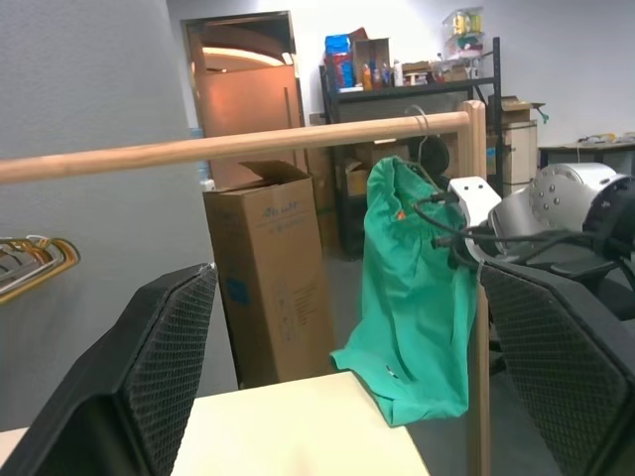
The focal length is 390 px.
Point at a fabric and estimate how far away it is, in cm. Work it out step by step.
Location: (407, 347)
Edges: (396, 425), (417, 174)
Span in pixels = √((417 − 396)² + (425 − 174)²) = 252 px
Real span ≈ 27.3 cm
Depth = focal length × real span / span in pixels = 390 × 27.3 / 252 = 42.2 cm
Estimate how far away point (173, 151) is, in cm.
47.2
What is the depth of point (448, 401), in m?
0.411
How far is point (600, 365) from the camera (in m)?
0.062
